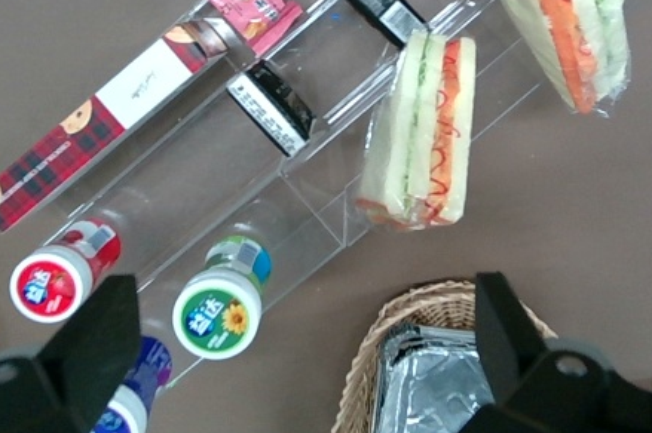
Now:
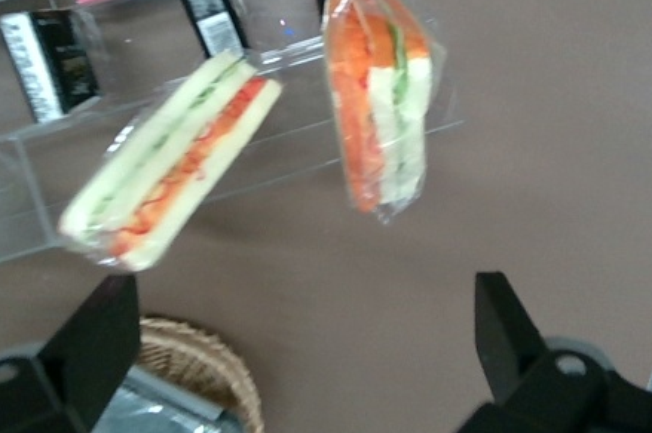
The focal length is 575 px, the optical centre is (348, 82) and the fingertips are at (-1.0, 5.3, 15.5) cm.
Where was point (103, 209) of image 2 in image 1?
[407, 186]
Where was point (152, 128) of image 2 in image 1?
[403, 111]
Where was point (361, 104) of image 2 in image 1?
[569, 17]
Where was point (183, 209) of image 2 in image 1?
[462, 164]
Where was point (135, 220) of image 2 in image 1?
[435, 184]
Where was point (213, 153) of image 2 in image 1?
[456, 112]
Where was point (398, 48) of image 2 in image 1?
out of view
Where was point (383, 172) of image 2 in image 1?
[597, 70]
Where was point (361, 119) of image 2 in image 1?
[571, 30]
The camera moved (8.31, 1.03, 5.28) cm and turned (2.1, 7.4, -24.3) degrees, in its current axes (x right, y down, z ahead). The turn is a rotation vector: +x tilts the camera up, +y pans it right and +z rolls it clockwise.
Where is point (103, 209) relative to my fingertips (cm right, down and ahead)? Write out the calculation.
Same point in image 1: (407, 186)
Lens distortion: small
With the camera's turn undone = (407, 186) rotated by (-2.1, -7.4, 24.3) degrees = (282, 207)
Disparity in x = 282 − 103 = 179 px
Pixels from centre = 282 − 348 = -66 px
Depth = (focal length × move right − pixels from centre × move ahead) / disparity = (575 × 8.31 − (-66) × 5.28) / 179 = (4778.25 − (-348.48)) / 179 = 5126.73 / 179 = 28.6 cm
Right of the camera = (x − centre x) × depth / focal length = (103 − 348) × 28.6 / 575 = -12.2 cm
Down from the camera = (y − centre y) × depth / focal length = (209 − 82) × 28.6 / 575 = 6.3 cm
From the fingertips = (right, down, depth) − fingertips = (-12.2, 6.3, 28.6) − (-1.0, 5.3, 15.5) = (-11.2, 1.0, 13.1) cm
Would closing now pinch that exact spot? no
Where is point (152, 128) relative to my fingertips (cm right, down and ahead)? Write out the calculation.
Same point in image 1: (403, 111)
Lens distortion: small
With the camera's turn undone = (403, 111) rotated by (-2.1, -7.4, 24.3) degrees = (310, 136)
Disparity in x = 310 − 152 = 158 px
Pixels from centre = 310 − 348 = -38 px
Depth = (focal length × move right − pixels from centre × move ahead) / disparity = (575 × 8.31 − (-38) × 5.28) / 158 = (4778.25 − (-200.64)) / 158 = 4978.89 / 158 = 31.5 cm
Right of the camera = (x − centre x) × depth / focal length = (152 − 348) × 31.5 / 575 = -10.7 cm
Down from the camera = (y − centre y) × depth / focal length = (128 − 82) × 31.5 / 575 = 2.5 cm
From the fingertips = (right, down, depth) − fingertips = (-10.7, 2.5, 31.5) − (-1.0, 5.3, 15.5) = (-9.7, -2.8, 16.0) cm
Would closing now pinch that exact spot? no
